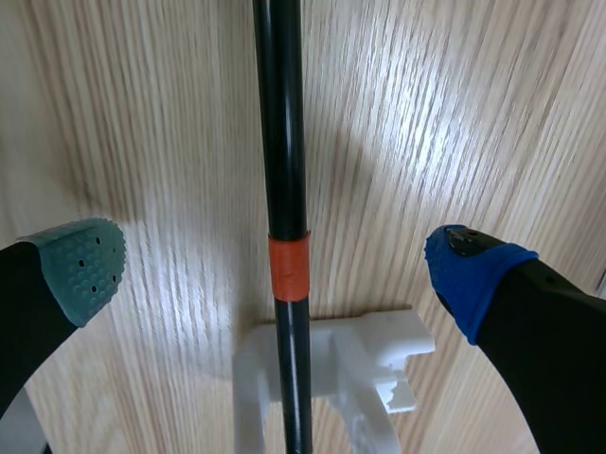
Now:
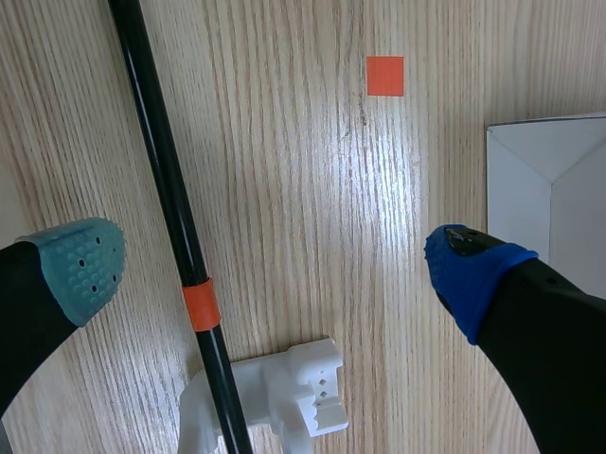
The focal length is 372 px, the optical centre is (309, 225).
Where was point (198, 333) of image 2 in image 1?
[279, 301]
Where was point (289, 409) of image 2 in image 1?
[368, 397]
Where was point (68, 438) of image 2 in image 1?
[90, 376]
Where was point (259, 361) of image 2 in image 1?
[330, 327]
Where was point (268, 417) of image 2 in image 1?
[334, 394]
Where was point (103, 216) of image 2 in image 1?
[159, 111]
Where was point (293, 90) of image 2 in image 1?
out of view
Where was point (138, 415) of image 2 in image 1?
[174, 362]
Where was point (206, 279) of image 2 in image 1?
[305, 234]
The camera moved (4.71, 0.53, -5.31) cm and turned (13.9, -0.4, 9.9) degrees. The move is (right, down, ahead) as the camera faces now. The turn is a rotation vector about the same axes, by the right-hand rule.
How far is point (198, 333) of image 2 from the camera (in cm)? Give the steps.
In image 1: (279, 301)
Lens distortion: small
Corrected for the turn = (279, 301) rotated by (-13.9, 0.4, -9.9) degrees = (302, 406)
Disparity in x = 302 - 198 = 104 px
Pixels from centre = 302 - 309 = -7 px
Depth = (focal length * move right - pixels from centre * move ahead) / disparity = (372 * 4.71 - (-7) * (-5.31)) / 104 = (1752.12 - 37.17) / 104 = 1714.95 / 104 = 16.5 cm
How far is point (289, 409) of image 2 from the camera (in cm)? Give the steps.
In image 1: (368, 397)
Lens distortion: small
Corrected for the turn = (368, 397) rotated by (-13.9, 0.4, -9.9) degrees = (422, 507)
Disparity in x = 422 - 289 = 133 px
Pixels from centre = 422 - 309 = 113 px
Depth = (focal length * move right - pixels from centre * move ahead) / disparity = (372 * 4.71 - 113 * (-5.31)) / 133 = (1752.12 - (-600.03)) / 133 = 2352.15 / 133 = 17.7 cm
